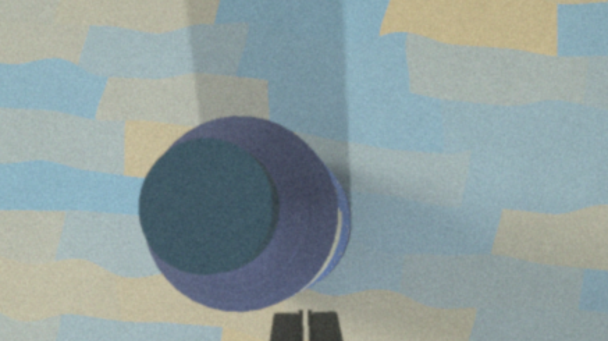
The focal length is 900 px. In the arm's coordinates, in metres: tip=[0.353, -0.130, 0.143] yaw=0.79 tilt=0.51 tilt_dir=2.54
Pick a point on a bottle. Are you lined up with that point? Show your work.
Bottle: at (238, 212)
Spot straight below the gripper: (346, 285)
Offset right in the image ≈ -0.016 m
Offset up in the image ≈ 0.022 m
Image right, in the arm's axes = (cos(yaw), sin(yaw)) = (cos(0.79), sin(0.79)) = (0.704, 0.710)
Image up, in the arm's axes = (-sin(yaw), cos(yaw)) = (-0.710, 0.704)
Move = offset right × image right + offset up × image up = -0.016 × (0.704, 0.710) + 0.022 × (-0.710, 0.704) = (-0.027, 0.004) m
New position = tip + move = (0.353, -0.130) + (-0.027, 0.004) = (0.326, -0.126) m
Length of the move = √((-0.027)² + 0.004²) = 0.027 m
Lined up (within 0.02 m)? 0.027 ≥ 0.02, so no
